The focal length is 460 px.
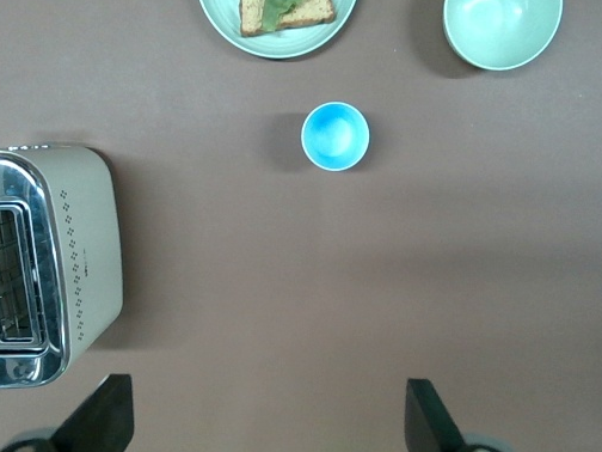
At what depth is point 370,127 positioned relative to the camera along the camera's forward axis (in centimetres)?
60.7

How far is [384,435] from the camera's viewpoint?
2.283 feet

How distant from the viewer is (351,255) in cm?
64.0

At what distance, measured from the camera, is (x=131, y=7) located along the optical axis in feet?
1.884

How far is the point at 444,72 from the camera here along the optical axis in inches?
23.33

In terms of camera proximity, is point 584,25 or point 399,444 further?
point 399,444

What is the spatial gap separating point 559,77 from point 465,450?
617 mm

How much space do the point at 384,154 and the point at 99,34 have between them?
1.293ft

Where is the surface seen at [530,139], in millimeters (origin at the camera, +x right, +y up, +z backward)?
(303, 114, -609)

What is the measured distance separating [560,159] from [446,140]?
0.157 metres

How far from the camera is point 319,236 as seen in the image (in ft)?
2.083

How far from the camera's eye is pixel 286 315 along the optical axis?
2.156 feet

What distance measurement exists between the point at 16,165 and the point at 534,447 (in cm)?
78.9

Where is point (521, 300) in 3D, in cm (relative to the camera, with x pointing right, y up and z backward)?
(31.2, -10.6, -65.4)

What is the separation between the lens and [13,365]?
0.478 m

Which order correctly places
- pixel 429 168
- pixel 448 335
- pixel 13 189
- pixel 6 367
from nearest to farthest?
pixel 13 189
pixel 6 367
pixel 429 168
pixel 448 335

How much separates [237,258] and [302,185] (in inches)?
5.33

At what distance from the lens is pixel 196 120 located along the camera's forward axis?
0.603m

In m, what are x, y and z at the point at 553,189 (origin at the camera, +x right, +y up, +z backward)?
(0.341, 0.049, -0.622)

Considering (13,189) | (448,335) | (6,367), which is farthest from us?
(448,335)

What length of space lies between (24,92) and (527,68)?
64.9 centimetres

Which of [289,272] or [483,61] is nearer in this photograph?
[483,61]
